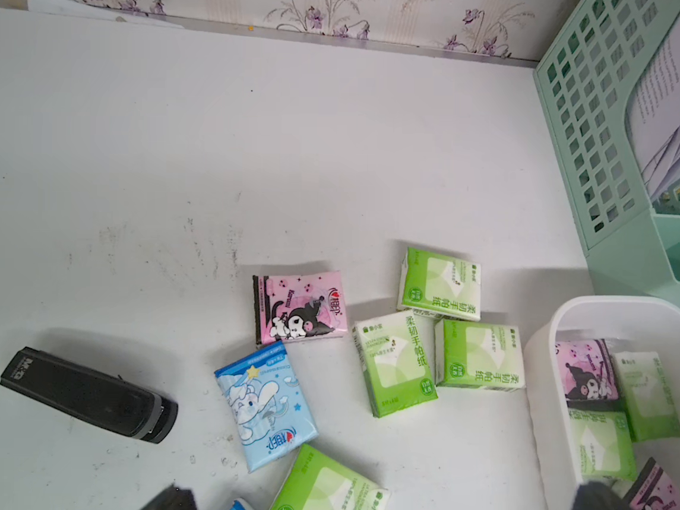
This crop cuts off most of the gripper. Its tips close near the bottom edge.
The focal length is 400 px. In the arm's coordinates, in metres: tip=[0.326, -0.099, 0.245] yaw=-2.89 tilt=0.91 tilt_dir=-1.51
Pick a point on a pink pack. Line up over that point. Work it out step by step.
Pink pack: at (301, 310)
Where the gripper would land: (317, 479)
Error right in the picture ≈ -0.022 m
Error up in the picture ≈ 0.117 m
Picture right, in the arm's axes = (cos(yaw), sin(yaw)) = (cos(-2.89), sin(-2.89)) = (-0.969, -0.249)
Picture up, in the arm's axes = (-sin(yaw), cos(yaw)) = (0.249, -0.969)
Move = error right · picture right + error up · picture up = -0.022 · (-0.969, -0.249) + 0.117 · (0.249, -0.969) = (0.050, -0.108) m
Target = tip + move = (0.326, -0.099) + (0.050, -0.108) = (0.376, -0.207) m
Length of the move = √(0.050² + (-0.108)²) = 0.119 m
Lined up before the move (within 0.02 m)? 0.119 ≥ 0.02, so no
